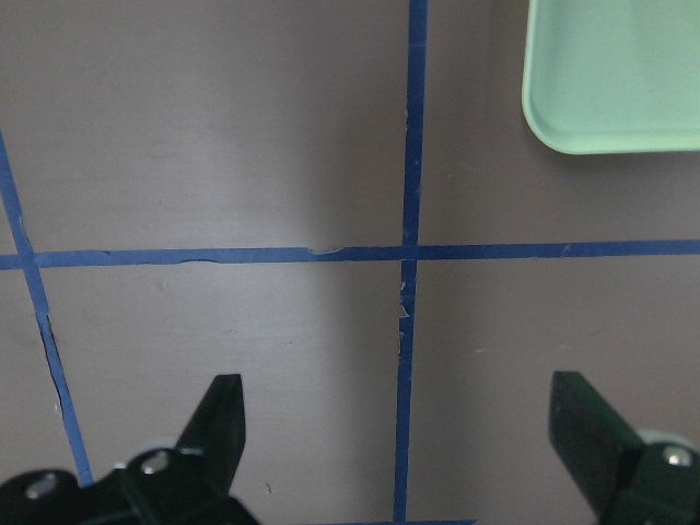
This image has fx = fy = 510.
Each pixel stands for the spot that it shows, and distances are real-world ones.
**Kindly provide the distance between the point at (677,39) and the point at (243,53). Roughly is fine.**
Around 9 inches.

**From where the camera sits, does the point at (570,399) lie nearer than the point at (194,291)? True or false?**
True.

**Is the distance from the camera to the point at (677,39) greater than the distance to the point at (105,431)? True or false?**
False.

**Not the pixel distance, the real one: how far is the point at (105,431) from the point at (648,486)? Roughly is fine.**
Around 15 inches.

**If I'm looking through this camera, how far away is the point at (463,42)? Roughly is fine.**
Around 11 inches.

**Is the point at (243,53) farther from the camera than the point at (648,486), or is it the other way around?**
The point at (243,53).

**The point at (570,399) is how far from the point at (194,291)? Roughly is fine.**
Around 10 inches.

